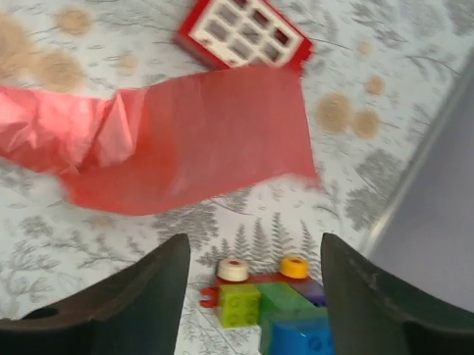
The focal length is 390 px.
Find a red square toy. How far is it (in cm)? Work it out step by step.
Pixel: (233, 28)
Edges: (197, 0), (280, 66)
Apparent size = √((280 − 197)² + (66 − 0)²) = 106 px
True size ≈ 8.0 cm
Distance = focal length × true size ÷ apparent size = 390 × 8.0 ÷ 106 = 29.4 cm
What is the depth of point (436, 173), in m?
0.444
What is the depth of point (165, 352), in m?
0.111
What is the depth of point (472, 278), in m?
0.356
